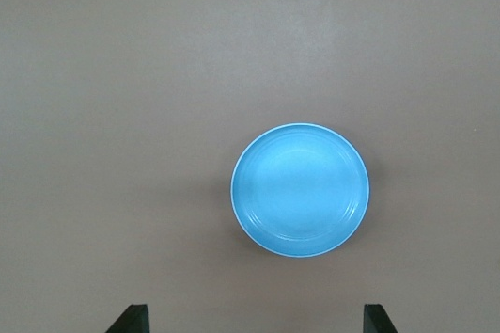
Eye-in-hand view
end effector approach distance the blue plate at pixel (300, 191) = 37.5 centimetres.
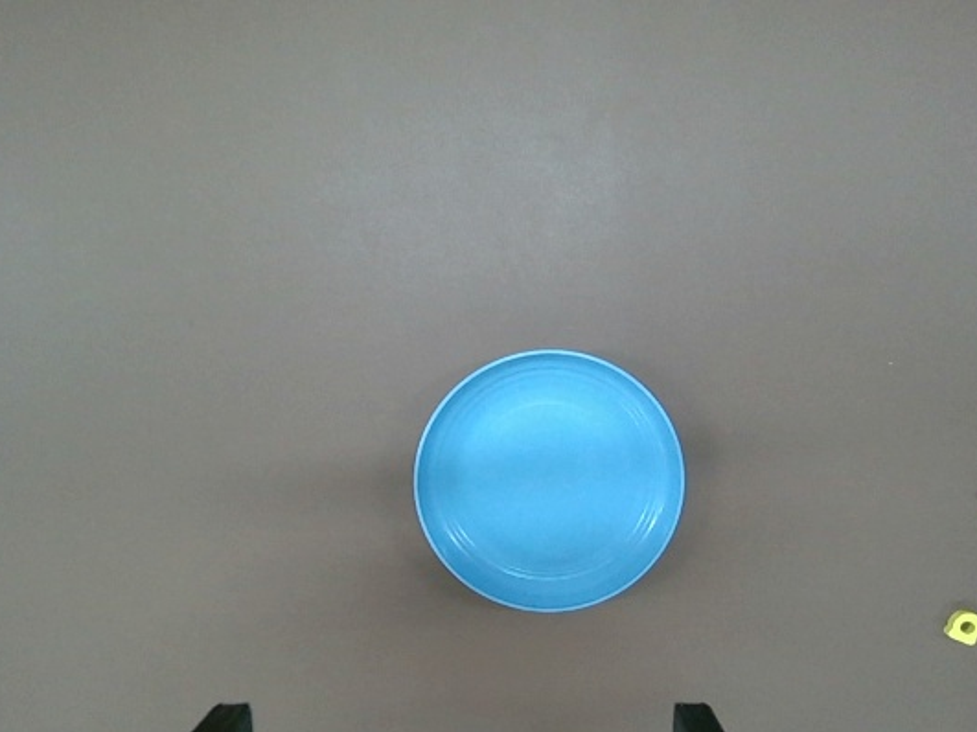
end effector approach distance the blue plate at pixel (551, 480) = 37.5 centimetres.
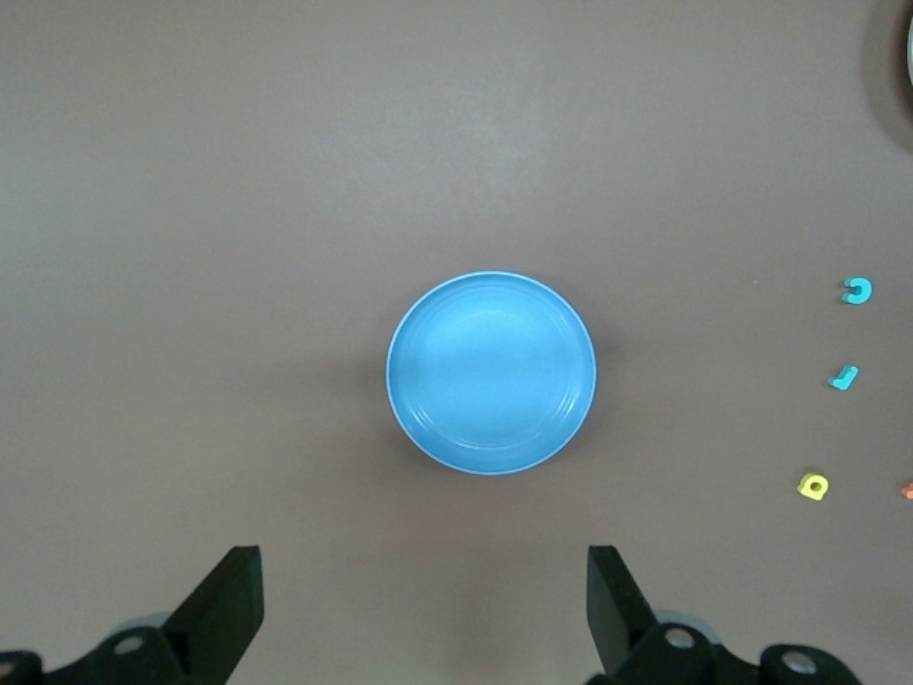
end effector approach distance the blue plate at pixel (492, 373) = 37.5 centimetres.
